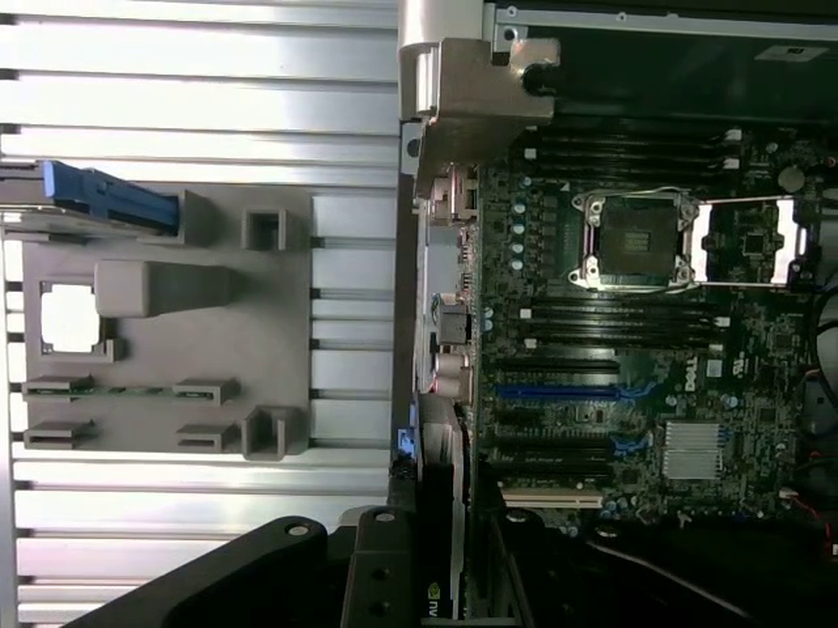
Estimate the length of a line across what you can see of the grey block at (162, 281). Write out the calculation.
Actual size: about 2.7 cm
Endpoints: (162, 262), (162, 313)
Apparent size = 313 - 262 = 51 px
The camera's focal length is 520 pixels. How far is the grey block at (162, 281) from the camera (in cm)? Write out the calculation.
Distance from the camera = focal length * actual size / apparent size = 520 * 2.7 / 51 = 27.5 cm
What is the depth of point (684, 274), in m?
0.382
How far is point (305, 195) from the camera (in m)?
0.392
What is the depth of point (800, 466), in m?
0.396
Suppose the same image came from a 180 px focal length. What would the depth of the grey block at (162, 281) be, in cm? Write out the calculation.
Distance from the camera = focal length * actual size / apparent size = 180 * 2.7 / 51 = 9.5 cm
